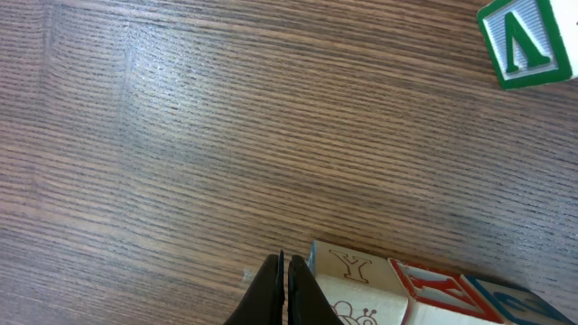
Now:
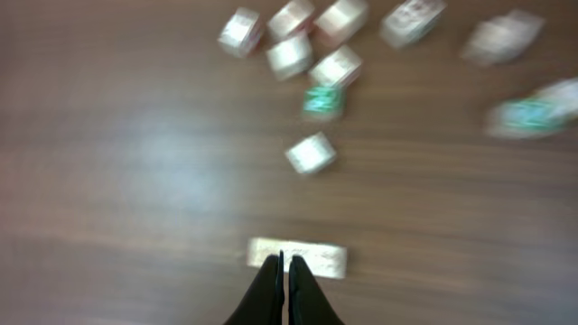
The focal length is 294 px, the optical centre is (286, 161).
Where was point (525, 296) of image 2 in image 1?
out of view
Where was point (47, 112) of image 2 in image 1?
out of view
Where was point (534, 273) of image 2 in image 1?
out of view
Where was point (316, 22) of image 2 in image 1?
out of view
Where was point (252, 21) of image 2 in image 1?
out of view
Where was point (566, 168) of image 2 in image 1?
out of view
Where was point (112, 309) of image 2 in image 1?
out of view
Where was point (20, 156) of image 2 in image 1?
out of view
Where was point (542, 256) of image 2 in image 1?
out of view
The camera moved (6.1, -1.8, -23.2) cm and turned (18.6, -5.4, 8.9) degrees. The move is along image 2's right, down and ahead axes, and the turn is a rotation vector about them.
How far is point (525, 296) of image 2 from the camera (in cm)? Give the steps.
Same point in image 1: out of view, so can't triangulate
Depth by eye ≈ 28.0 cm
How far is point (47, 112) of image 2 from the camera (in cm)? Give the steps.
Same point in image 1: out of view, so can't triangulate
Depth by eye ≈ 42.2 cm
